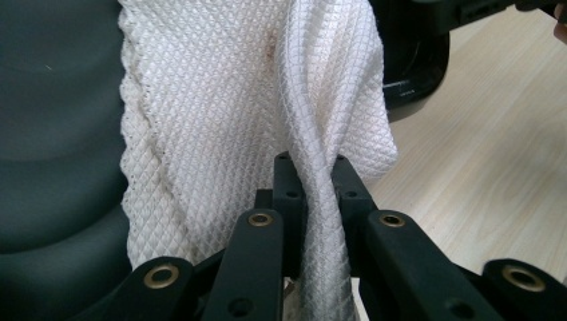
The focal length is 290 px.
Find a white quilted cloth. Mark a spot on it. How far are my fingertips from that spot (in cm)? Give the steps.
Where the fingertips would meet: at (307, 179), depth ≈ 11.4 cm
White quilted cloth: at (253, 82), depth ≈ 17.8 cm
Forward = object depth - fingertip depth = 17.8 - 11.4 = 6.4 cm
Right of the fingertips ≈ -2.8 cm
Down from the fingertips ≈ -5.5 cm
Total distance = √(forward² + right² + down²) = √(6.4² + (-2.8)² + (-5.5)²) = 8.9 cm
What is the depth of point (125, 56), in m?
0.181
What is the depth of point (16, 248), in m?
0.137
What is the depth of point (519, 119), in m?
0.295
